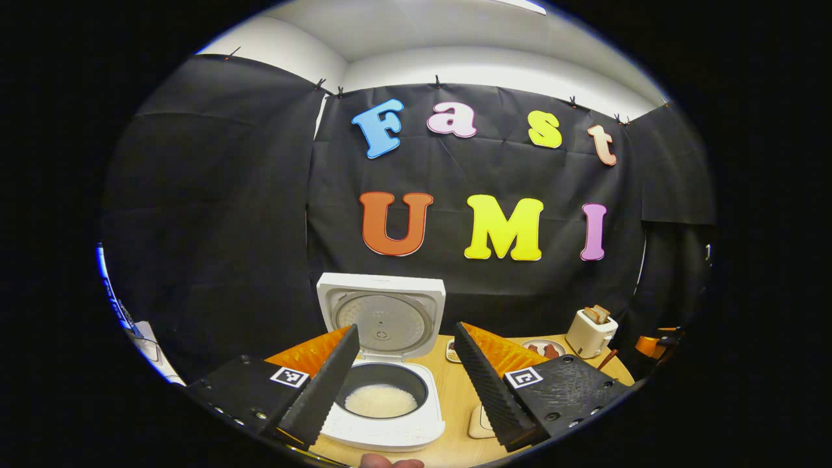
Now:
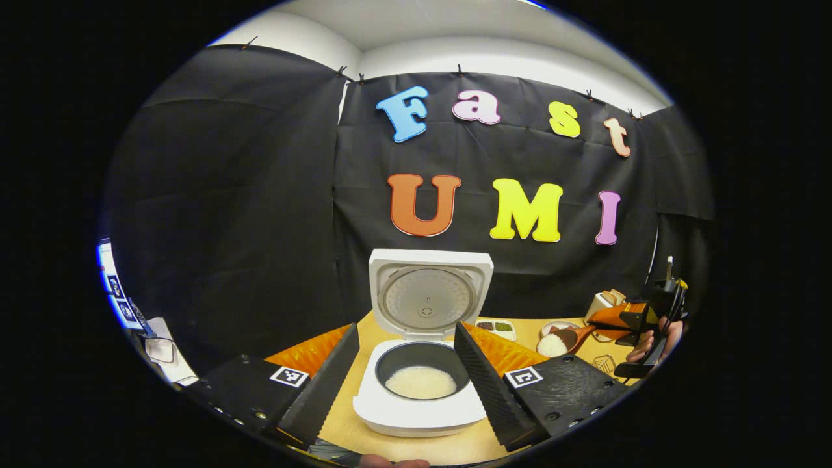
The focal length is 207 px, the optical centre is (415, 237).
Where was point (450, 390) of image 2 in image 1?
[410, 408]
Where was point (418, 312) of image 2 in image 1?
[372, 335]
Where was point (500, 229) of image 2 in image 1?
[476, 248]
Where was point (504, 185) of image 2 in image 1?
[479, 202]
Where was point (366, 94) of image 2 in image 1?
[343, 108]
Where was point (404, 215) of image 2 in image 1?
[375, 234]
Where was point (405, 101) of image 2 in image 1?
[380, 115]
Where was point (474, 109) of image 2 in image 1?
[450, 122]
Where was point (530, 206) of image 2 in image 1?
[507, 223]
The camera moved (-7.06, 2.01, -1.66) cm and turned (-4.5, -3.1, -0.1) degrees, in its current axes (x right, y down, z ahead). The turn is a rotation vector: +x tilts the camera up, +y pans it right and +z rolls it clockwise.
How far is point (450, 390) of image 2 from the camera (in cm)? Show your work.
Same point in image 1: (410, 408)
Lens distortion: too large to triangulate
Depth ≈ 32.8 cm
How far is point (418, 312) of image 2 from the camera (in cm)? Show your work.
Same point in image 1: (372, 335)
Lens distortion: too large to triangulate
Depth ≈ 40.4 cm
